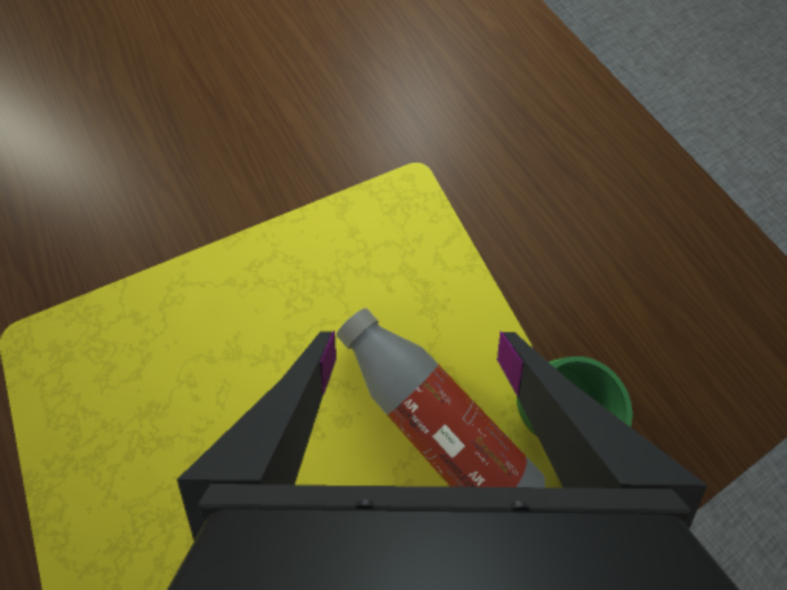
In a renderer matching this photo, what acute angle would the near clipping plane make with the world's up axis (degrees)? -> 75 degrees.
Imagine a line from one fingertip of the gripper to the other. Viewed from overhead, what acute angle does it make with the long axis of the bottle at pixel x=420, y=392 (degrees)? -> 46 degrees.
